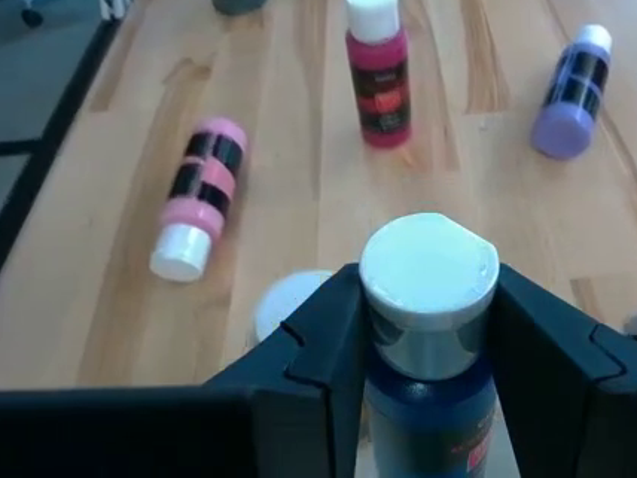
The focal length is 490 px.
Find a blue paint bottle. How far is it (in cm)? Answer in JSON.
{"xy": [429, 267], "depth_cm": 9.4}
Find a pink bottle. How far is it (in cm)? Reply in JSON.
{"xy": [204, 182], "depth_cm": 26.8}
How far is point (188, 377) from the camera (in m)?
0.233
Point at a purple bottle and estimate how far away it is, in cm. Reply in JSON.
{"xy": [561, 134], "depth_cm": 27.9}
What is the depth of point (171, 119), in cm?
34.8
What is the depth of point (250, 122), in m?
0.339
